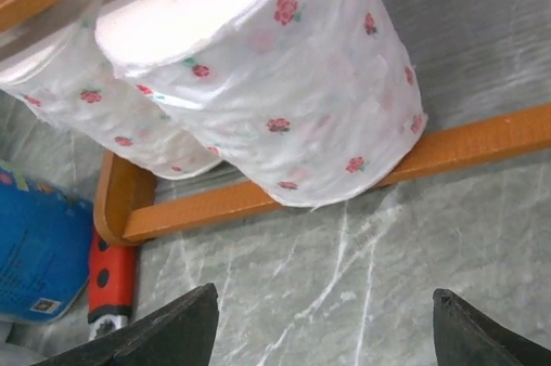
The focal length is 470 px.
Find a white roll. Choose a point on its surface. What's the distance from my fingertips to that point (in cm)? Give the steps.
Where the fingertips would meet: at (322, 298), depth ≈ 14.9 cm
White roll: at (269, 62), depth ≈ 16.4 cm
Forward = object depth − fingertip depth = 16.4 − 14.9 = 1.5 cm
Right of the fingertips ≈ -1.9 cm
Down from the fingertips ≈ -8.1 cm
Distance = √(forward² + right² + down²) = √(1.5² + (-1.9)² + (-8.1)²) = 8.5 cm
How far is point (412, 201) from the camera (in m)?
0.259
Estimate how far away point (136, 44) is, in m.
0.170
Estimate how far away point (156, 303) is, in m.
0.319
